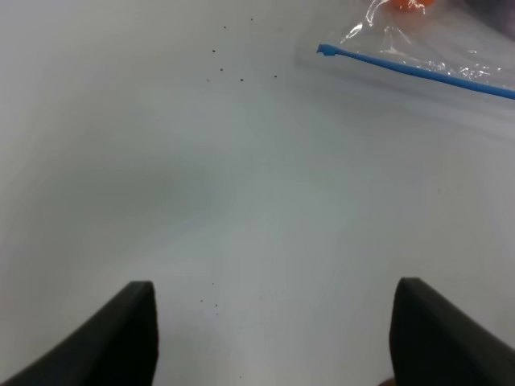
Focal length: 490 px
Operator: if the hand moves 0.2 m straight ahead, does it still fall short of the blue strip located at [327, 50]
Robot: Yes
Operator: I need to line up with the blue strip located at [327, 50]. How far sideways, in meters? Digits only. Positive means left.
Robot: -0.066
